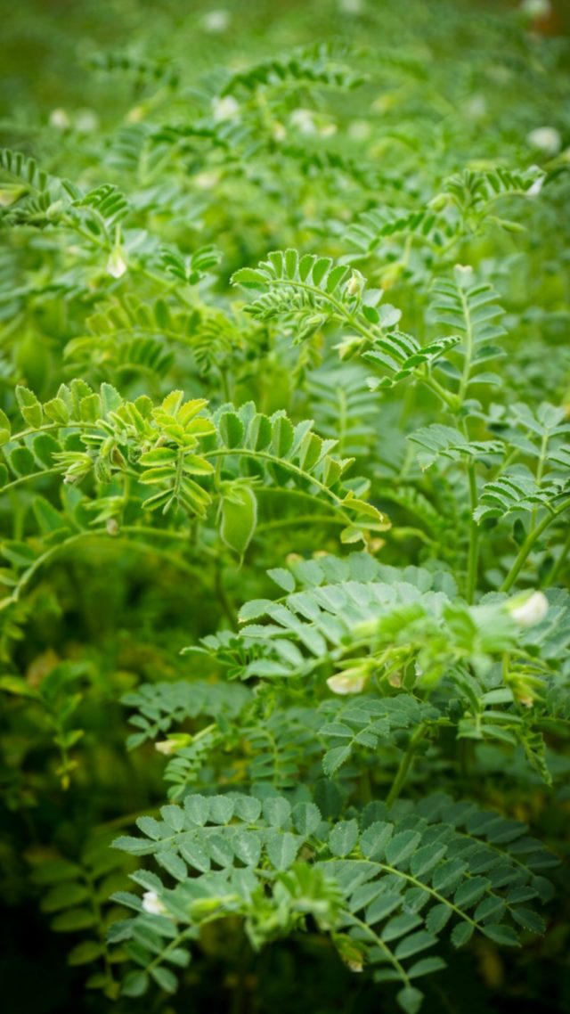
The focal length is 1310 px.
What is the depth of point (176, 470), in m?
0.42
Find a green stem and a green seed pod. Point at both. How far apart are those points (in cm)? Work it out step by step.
Green stem: pixel (472, 535), depth ≈ 46.4 cm
Green seed pod: pixel (239, 517), depth ≈ 44.1 cm
Gap in the image plane ≈ 8.2 cm
Depth gap = 46.4 − 44.1 = 2.3 cm
Distance = √(gap in the image plane² + depth gap²) = √(8.2² + 2.3²) = 8.5 cm
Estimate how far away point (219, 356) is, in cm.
49.4
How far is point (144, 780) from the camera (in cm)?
61.3
